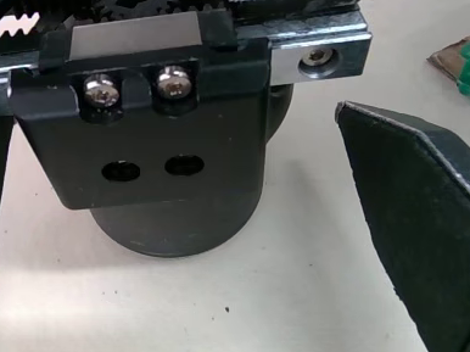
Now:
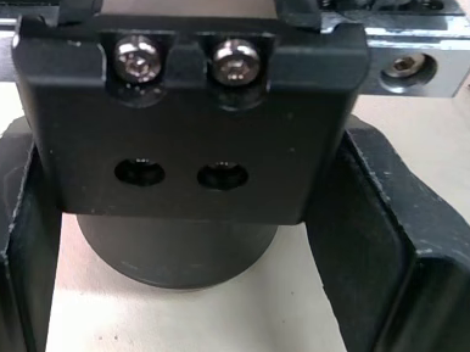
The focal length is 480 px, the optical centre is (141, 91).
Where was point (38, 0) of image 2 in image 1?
[23, 48]
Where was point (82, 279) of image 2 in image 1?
[96, 258]
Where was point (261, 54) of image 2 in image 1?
[191, 74]
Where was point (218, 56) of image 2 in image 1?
[160, 80]
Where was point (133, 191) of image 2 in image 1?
[118, 183]
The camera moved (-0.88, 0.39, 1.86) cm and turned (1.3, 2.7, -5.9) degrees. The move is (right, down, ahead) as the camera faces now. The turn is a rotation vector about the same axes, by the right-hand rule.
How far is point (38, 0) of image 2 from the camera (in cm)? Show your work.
In image 1: (23, 48)
Lens distortion: small
Without the rotation = (23, 48) rotated by (-1.3, -2.7, 5.9) degrees = (4, 45)
Parallax in y = 45 − 0 = 45 px
Pixels from centre = 45 − 91 = -46 px
Depth = (focal length × move down − pixels from centre × move ahead) ÷ parallax = (480 × 0.39 − (-46) × 1.86) ÷ 45 = (187.2 − (-85.56)) ÷ 45 = 272.76 ÷ 45 = 6.1 cm
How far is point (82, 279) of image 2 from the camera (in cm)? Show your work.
In image 1: (96, 258)
Lens distortion: small
Without the rotation = (96, 258) rotated by (-1.3, -2.7, 5.9) degrees = (55, 265)
Parallax in x = 55 − 82 = -27 px
Pixels from centre = 55 − 141 = -86 px
Depth = (focal length × move right − pixels from centre × move ahead) ÷ parallax = (480 × (-0.88) − (-86) × 1.86) ÷ (-27) = (-422.4 − (-159.96)) ÷ (-27) = -262.44 ÷ (-27) = 9.7 cm
